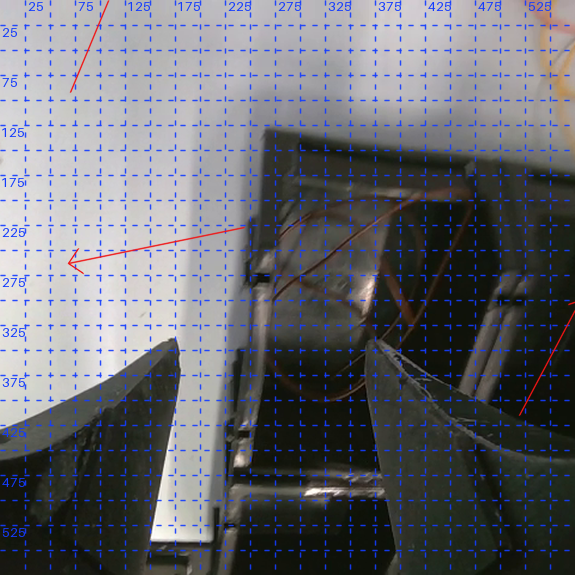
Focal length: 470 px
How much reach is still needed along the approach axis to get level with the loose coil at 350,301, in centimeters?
10.5

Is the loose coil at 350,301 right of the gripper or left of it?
right

